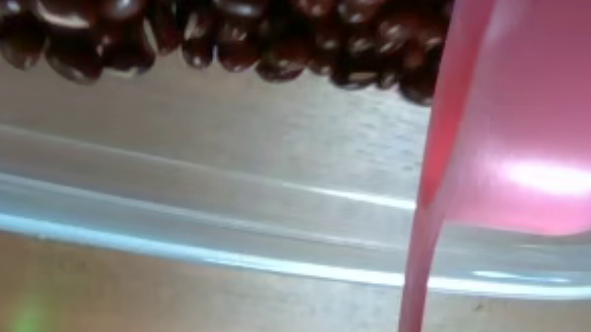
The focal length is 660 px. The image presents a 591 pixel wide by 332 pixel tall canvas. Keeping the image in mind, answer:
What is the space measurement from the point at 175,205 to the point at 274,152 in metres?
0.04

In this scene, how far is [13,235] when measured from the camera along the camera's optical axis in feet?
0.75

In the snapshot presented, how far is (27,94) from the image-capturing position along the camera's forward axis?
0.18 m

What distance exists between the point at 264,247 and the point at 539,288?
0.357ft

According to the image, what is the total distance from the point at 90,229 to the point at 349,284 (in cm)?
9.1

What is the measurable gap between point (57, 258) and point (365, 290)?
0.354 ft

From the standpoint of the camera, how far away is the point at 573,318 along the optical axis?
0.26 metres

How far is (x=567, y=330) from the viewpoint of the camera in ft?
0.89

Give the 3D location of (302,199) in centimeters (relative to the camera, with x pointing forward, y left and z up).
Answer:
(20.8, -0.3, -1.1)

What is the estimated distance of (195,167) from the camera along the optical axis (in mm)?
198

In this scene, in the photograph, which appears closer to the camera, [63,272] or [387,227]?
[387,227]

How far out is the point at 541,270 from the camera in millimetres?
235

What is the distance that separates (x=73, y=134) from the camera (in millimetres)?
190

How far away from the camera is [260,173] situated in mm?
199

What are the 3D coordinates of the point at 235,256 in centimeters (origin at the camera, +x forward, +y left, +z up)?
(23.3, 2.0, -3.1)

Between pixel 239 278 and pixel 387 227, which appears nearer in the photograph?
pixel 387 227
